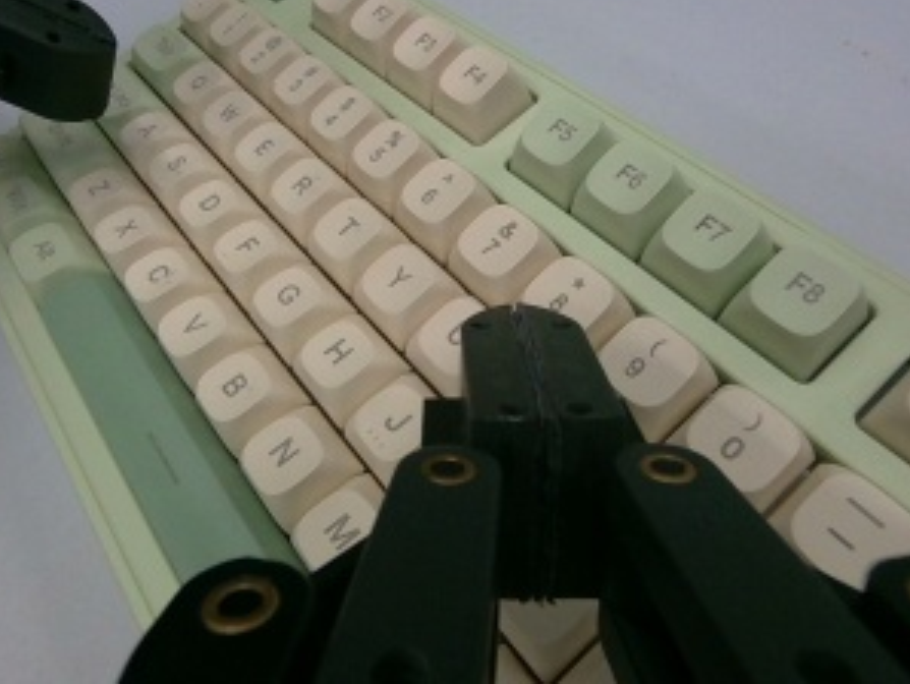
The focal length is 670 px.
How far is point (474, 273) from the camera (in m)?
0.133
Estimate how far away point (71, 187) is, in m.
0.173
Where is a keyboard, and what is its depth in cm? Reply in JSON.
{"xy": [343, 181], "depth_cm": 15.9}
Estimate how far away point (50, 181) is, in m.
0.182
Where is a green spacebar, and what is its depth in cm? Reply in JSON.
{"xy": [212, 523], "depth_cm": 11.7}
